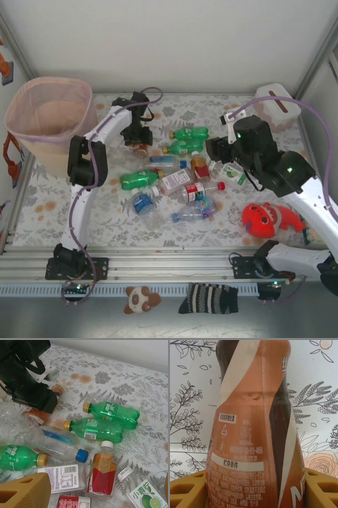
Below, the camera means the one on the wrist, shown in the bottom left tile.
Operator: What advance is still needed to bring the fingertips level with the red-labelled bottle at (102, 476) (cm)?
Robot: Along where the gripper points, the separation between its tips and the red-labelled bottle at (102, 476) is 20.0 cm.
